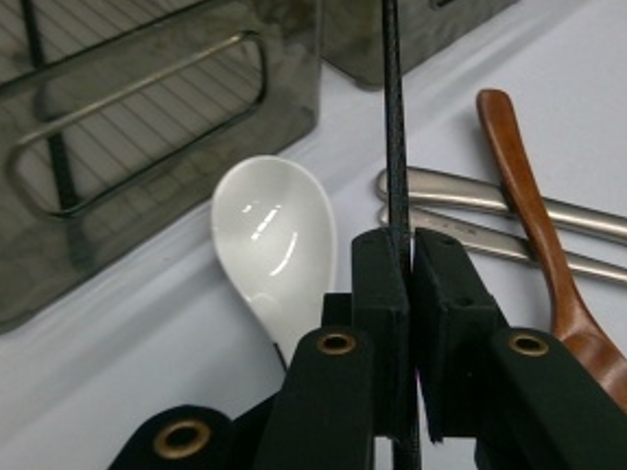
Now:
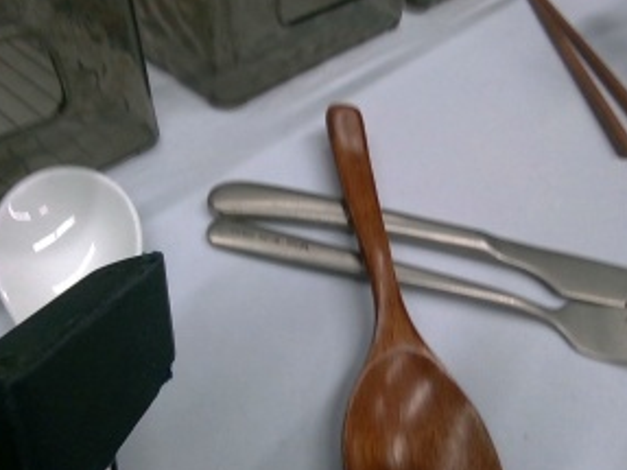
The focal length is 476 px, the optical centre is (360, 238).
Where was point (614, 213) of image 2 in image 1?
out of view
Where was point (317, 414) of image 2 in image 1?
hidden
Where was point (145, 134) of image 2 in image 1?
[307, 118]
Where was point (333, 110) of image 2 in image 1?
[482, 94]
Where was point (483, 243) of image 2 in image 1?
out of view
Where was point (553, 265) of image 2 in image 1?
out of view
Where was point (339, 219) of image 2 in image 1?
[500, 205]
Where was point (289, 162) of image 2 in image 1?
[440, 146]
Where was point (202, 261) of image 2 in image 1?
hidden
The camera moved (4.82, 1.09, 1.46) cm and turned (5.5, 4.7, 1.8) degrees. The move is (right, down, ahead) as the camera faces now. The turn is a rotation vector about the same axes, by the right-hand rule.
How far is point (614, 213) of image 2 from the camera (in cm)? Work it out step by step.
In image 1: out of view, so can't triangulate
Estimated depth ≈ 21.7 cm
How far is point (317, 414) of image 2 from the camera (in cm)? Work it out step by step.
In image 1: hidden, so can't triangulate
Estimated depth ≈ 13.9 cm
